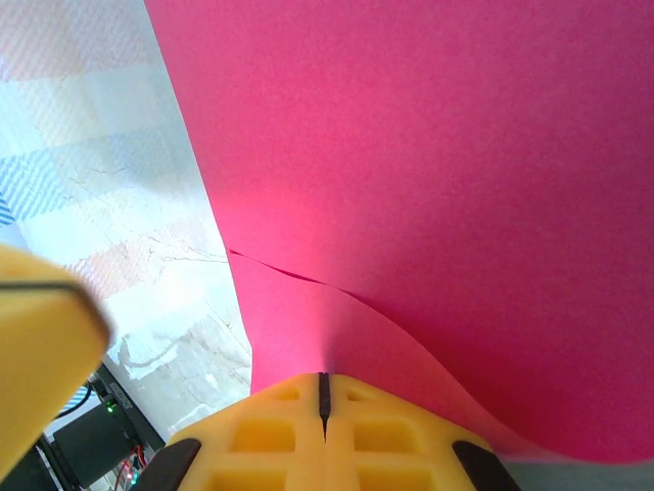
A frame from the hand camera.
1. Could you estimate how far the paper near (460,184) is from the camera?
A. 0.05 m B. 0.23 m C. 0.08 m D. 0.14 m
A
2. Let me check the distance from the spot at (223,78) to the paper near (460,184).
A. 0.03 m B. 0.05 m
B
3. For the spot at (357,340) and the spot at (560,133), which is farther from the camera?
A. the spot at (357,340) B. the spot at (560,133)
A
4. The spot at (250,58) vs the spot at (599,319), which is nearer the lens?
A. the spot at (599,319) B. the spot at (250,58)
A
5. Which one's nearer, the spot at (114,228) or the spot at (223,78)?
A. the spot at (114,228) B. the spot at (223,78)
B
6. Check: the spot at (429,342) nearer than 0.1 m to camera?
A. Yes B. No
A
